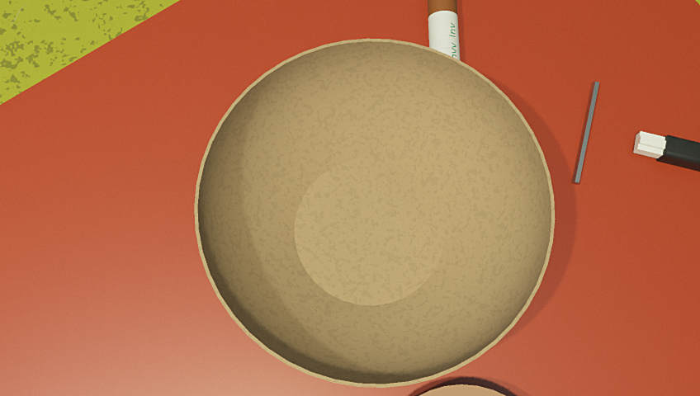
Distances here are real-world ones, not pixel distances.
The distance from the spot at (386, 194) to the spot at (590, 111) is 13.6cm.
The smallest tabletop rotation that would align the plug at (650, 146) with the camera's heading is 79 degrees.
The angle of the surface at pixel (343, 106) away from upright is 41 degrees.
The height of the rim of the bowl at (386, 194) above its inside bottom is 6.4cm.
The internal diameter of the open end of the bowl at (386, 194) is 17.5cm.
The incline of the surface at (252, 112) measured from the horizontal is 73 degrees.
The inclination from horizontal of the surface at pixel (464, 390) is 0 degrees.
